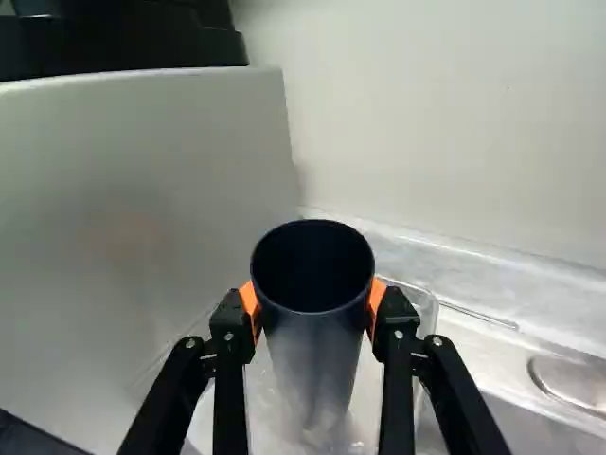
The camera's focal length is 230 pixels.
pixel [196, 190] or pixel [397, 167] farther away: pixel [397, 167]
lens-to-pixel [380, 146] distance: 0.33 m
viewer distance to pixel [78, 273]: 0.15 m
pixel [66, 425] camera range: 0.16 m
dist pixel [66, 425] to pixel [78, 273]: 0.12 m
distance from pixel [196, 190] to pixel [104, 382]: 0.18 m
